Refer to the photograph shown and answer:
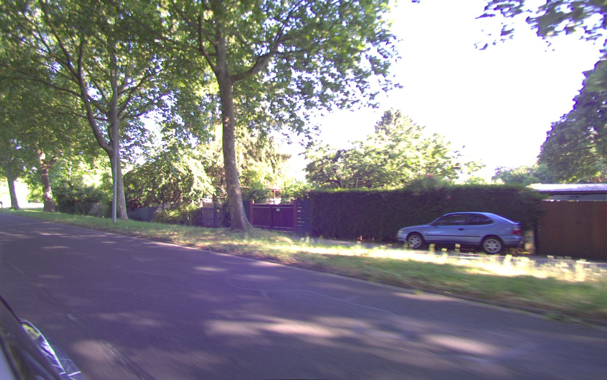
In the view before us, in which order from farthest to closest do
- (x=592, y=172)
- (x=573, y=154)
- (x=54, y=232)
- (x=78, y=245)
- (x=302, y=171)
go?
1. (x=573, y=154)
2. (x=592, y=172)
3. (x=302, y=171)
4. (x=54, y=232)
5. (x=78, y=245)

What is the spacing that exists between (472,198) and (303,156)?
10.9m

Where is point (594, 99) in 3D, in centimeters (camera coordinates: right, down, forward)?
(2333, -684, 2486)

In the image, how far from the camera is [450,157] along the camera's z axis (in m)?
17.2

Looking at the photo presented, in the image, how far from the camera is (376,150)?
1721 cm

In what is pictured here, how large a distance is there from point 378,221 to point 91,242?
1150cm

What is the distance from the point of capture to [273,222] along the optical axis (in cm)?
1959

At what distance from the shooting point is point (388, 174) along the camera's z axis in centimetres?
1567

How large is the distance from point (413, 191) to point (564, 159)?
21.9 meters

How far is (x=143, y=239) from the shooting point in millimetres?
11040

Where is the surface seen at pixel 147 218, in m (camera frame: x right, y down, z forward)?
(-14.19, 2.67, 29.66)

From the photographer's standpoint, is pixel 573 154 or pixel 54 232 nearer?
pixel 54 232

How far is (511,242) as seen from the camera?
32.6ft

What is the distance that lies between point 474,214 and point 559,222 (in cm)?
272

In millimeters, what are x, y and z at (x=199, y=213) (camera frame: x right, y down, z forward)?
(-7683, 1848, 24405)

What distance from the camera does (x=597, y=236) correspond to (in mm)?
9944

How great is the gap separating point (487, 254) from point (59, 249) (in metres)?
13.2

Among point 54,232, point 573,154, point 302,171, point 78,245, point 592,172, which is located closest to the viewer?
point 78,245

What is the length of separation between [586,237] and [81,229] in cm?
2029

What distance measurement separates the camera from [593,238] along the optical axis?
32.8 ft

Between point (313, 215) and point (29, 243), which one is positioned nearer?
point (29, 243)

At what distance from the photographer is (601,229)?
9904 mm

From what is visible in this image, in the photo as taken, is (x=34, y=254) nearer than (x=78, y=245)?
Yes
